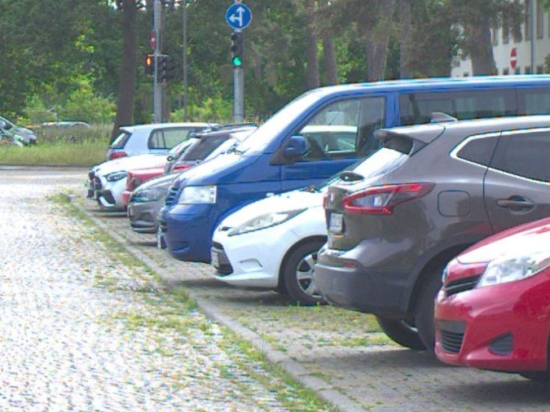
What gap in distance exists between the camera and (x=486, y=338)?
15.4m

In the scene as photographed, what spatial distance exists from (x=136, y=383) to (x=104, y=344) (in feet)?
9.24

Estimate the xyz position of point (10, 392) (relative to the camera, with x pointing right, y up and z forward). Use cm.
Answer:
(-147, -103, 1544)

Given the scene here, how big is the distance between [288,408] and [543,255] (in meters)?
1.65

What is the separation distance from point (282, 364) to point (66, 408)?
4.17m

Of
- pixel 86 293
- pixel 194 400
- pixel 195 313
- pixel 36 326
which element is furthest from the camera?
pixel 86 293

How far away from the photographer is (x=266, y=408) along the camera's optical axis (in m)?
15.4

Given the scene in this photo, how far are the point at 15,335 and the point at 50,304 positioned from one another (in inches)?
151

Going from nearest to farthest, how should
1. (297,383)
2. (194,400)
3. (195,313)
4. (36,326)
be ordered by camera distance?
(194,400)
(297,383)
(36,326)
(195,313)

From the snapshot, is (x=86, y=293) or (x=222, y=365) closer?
(x=222, y=365)

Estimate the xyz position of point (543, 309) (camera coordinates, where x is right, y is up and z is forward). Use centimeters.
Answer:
(145, -55, 1514)

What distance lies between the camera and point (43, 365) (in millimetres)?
17080

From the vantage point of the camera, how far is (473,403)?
1578 cm

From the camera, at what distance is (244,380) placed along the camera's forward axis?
57.1ft

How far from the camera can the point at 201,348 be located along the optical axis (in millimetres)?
19484

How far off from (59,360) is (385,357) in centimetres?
244

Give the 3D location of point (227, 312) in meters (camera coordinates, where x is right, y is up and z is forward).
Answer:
(-0.40, -0.89, 23.60)

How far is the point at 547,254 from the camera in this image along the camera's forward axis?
15.4 m

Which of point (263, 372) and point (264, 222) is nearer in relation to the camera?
point (263, 372)

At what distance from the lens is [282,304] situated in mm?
24351

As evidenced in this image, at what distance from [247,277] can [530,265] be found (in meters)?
9.19

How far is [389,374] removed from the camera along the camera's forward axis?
1756cm

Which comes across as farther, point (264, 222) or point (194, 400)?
point (264, 222)
